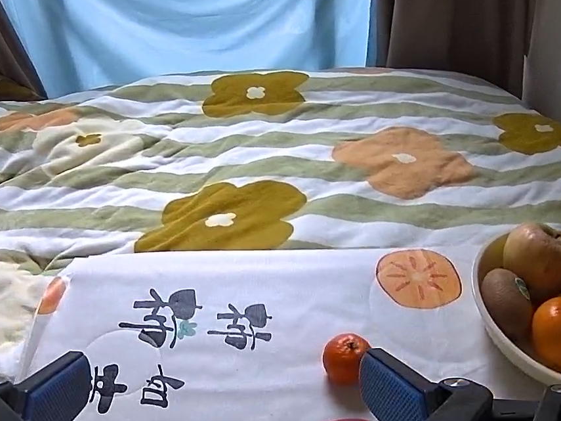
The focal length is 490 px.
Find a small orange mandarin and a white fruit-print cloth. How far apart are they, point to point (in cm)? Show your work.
Small orange mandarin: pixel (344, 357), depth: about 33.9 cm
White fruit-print cloth: pixel (233, 290), depth: about 44.2 cm
Offset across the image: about 8.8 cm
Depth offset = 44.2 - 33.9 = 10.3 cm
Total distance = sqrt(offset across the image^2 + depth offset^2) = sqrt(8.8^2 + 10.3^2) = 13.5 cm
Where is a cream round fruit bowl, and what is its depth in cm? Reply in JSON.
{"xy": [505, 346], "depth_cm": 31.8}
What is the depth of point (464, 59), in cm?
139.7
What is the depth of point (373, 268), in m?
0.447
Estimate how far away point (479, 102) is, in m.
1.132
